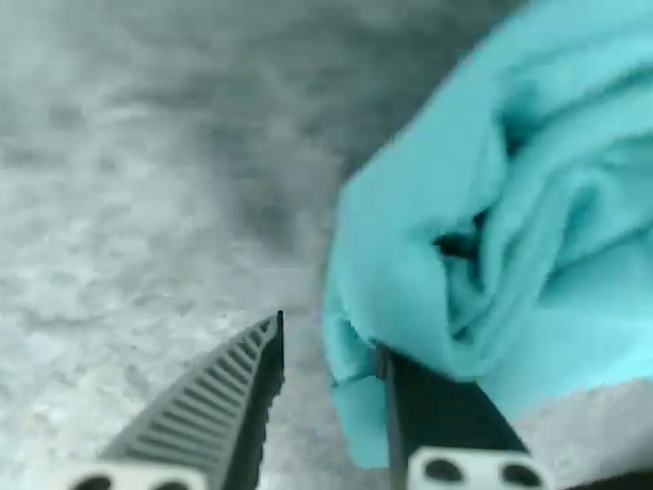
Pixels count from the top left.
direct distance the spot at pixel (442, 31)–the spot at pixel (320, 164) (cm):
4.1
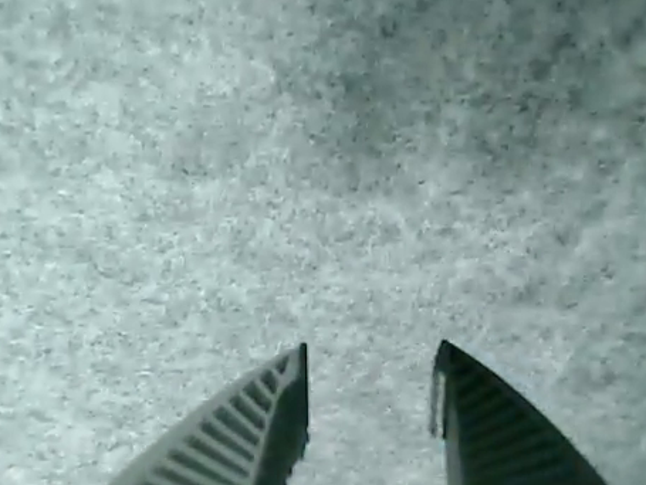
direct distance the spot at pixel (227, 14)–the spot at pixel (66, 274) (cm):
7.9
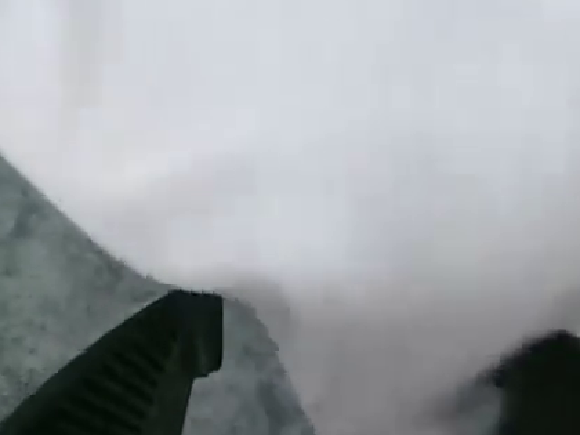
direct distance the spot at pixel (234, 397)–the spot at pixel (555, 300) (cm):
7.5
